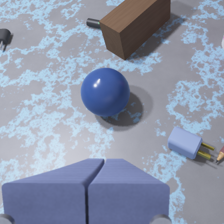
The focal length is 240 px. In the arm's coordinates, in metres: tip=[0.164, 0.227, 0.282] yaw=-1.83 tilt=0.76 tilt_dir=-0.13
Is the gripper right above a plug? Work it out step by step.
Plug: pixel (187, 143)
Going straight down, the gripper lands at: (142, 218)
Offset right in the picture ≈ 0.058 m
Offset up in the picture ≈ 0.078 m
Picture right, in the arm's axes = (cos(yaw), sin(yaw)) = (cos(-1.83), sin(-1.83)) = (-0.256, -0.967)
Picture up, in the arm's axes = (-sin(yaw), cos(yaw)) = (0.967, -0.256)
Move = offset right * picture right + offset up * picture up = 0.058 * (-0.256, -0.967) + 0.078 * (0.967, -0.256) = (0.061, -0.076) m
Goal = tip + move = (0.164, 0.227) + (0.061, -0.076) = (0.225, 0.151) m
Length of the move = sqrt(0.061^2 + (-0.076)^2) = 0.097 m
Lined up (within 0.02 m)? 0.097 >= 0.02, so no
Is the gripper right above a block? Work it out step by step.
Block: pixel (136, 19)
Going straight down, the gripper lands at: (142, 218)
Offset right in the picture ≈ 0.000 m
Offset up in the picture ≈ 0.265 m
Picture right, in the arm's axes = (cos(yaw), sin(yaw)) = (cos(-1.83), sin(-1.83)) = (-0.256, -0.967)
Picture up, in the arm's axes = (-sin(yaw), cos(yaw)) = (0.967, -0.256)
Move = offset right * picture right + offset up * picture up = 0.000 * (-0.256, -0.967) + 0.265 * (0.967, -0.256) = (0.256, -0.068) m
Goal = tip + move = (0.164, 0.227) + (0.256, -0.068) = (0.420, 0.159) m
Length of the move = sqrt(0.256^2 + (-0.068)^2) = 0.265 m
Lined up (within 0.02 m)? 0.265 >= 0.02, so no
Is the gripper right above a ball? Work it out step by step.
Ball: pixel (105, 91)
Going straight down, the gripper lands at: (142, 218)
Offset right in the picture ≈ -0.039 m
Offset up in the picture ≈ 0.136 m
Picture right, in the arm's axes = (cos(yaw), sin(yaw)) = (cos(-1.83), sin(-1.83)) = (-0.256, -0.967)
Picture up, in the arm's axes = (-sin(yaw), cos(yaw)) = (0.967, -0.256)
Move = offset right * picture right + offset up * picture up = -0.039 * (-0.256, -0.967) + 0.136 * (0.967, -0.256) = (0.141, 0.003) m
Goal = tip + move = (0.164, 0.227) + (0.141, 0.003) = (0.305, 0.230) m
Length of the move = sqrt(0.141^2 + 0.003^2) = 0.141 m
Lined up (within 0.02 m)? 0.141 >= 0.02, so no
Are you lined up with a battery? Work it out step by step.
Battery: pixel (93, 23)
Going straight down, the gripper lands at: (142, 218)
Offset right in the picture ≈ -0.082 m
Offset up in the picture ≈ 0.318 m
Picture right, in the arm's axes = (cos(yaw), sin(yaw)) = (cos(-1.83), sin(-1.83)) = (-0.256, -0.967)
Picture up, in the arm's axes = (-sin(yaw), cos(yaw)) = (0.967, -0.256)
Move = offset right * picture right + offset up * picture up = -0.082 * (-0.256, -0.967) + 0.318 * (0.967, -0.256) = (0.328, -0.002) m
Goal = tip + move = (0.164, 0.227) + (0.328, -0.002) = (0.492, 0.225) m
Length of the move = sqrt(0.328^2 + (-0.002)^2) = 0.328 m
Lined up (within 0.02 m)? 0.328 >= 0.02, so no
